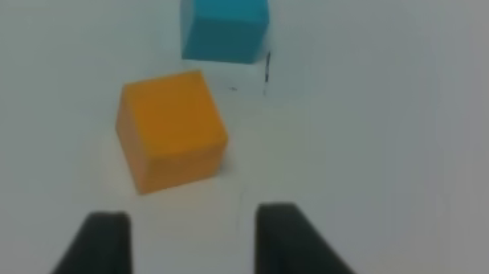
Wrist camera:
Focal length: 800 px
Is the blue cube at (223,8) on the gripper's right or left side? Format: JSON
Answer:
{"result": "right"}
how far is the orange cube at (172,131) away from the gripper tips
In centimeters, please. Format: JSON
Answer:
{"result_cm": 24.8}
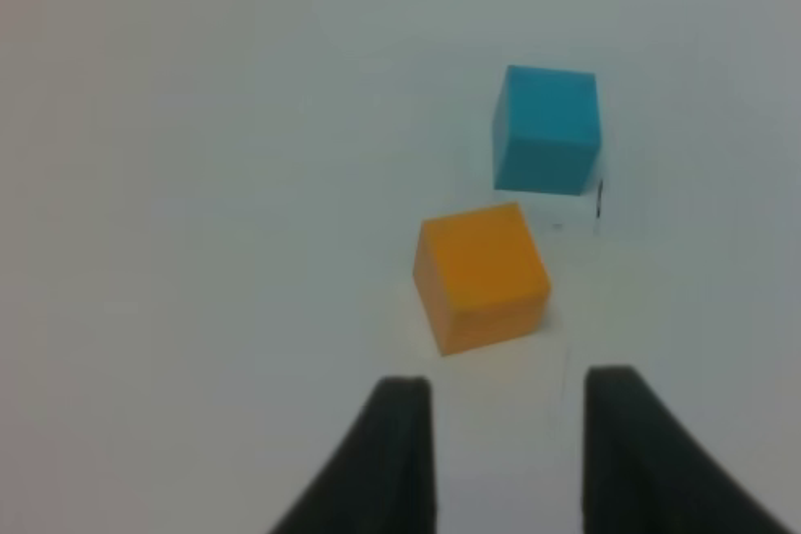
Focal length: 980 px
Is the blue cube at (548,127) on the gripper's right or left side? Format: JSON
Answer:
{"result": "right"}
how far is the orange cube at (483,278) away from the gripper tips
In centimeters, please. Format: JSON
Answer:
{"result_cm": 24.8}
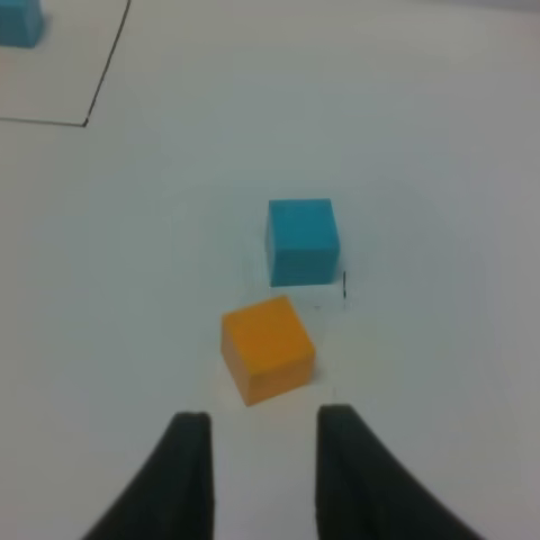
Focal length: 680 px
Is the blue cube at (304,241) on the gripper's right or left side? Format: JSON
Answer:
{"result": "right"}
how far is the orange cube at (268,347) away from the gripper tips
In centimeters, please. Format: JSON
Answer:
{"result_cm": 25.0}
